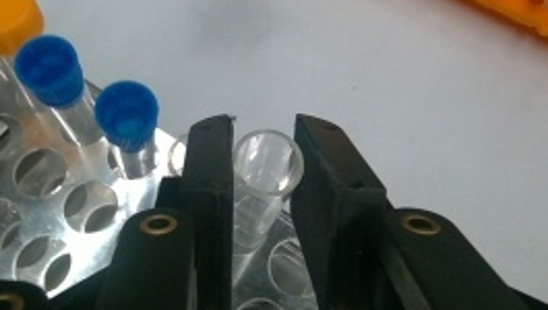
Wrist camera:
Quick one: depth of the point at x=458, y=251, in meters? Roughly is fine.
0.07 meters
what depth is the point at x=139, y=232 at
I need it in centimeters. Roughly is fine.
7 centimeters
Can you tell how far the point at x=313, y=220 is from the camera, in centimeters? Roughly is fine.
9 centimeters
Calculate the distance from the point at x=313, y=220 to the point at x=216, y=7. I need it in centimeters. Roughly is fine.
22 centimeters
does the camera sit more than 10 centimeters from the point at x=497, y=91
yes
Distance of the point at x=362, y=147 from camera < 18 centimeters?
no
